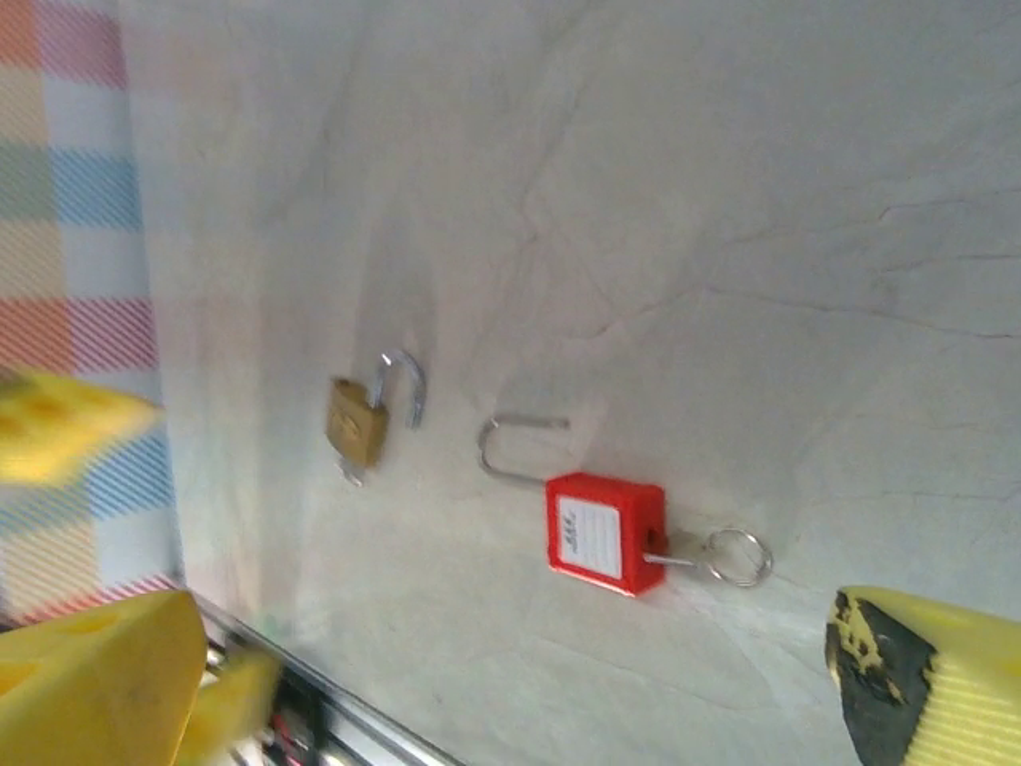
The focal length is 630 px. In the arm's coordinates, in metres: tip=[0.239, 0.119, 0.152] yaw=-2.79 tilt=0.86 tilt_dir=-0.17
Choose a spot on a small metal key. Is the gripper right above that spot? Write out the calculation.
Small metal key: at (686, 556)
Where the gripper would land: (841, 472)
Gap right in the picture ≈ -0.054 m
Gap up in the picture ≈ -0.041 m
Picture right, in the arm's axes = (cos(yaw), sin(yaw)) = (cos(-2.79), sin(-2.79)) = (-0.939, -0.344)
Picture up, in the arm's axes = (-sin(yaw), cos(yaw)) = (0.344, -0.939)
Move = gap right · picture right + gap up · picture up = -0.054 · (-0.939, -0.344) + (-0.041) · (0.344, -0.939) = (0.037, 0.057) m
Target = tip + move = (0.239, 0.119) + (0.037, 0.057) = (0.276, 0.176) m
Length of the move = √(0.037² + 0.057²) = 0.068 m
Lined up (within 0.02 m)? 0.068 ≥ 0.02, so no
